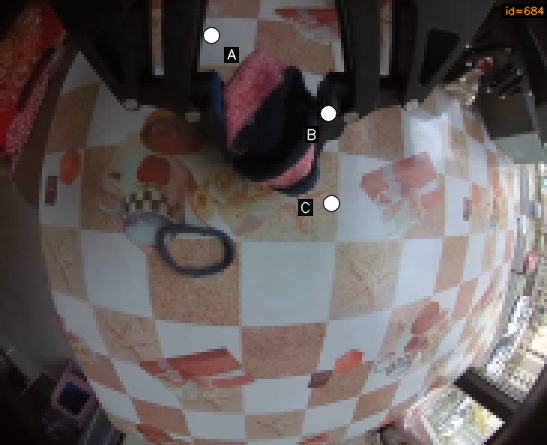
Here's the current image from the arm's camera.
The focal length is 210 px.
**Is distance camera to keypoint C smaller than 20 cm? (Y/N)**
Y

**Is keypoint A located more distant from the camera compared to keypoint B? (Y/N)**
Y

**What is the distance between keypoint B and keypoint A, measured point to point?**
13.2 cm

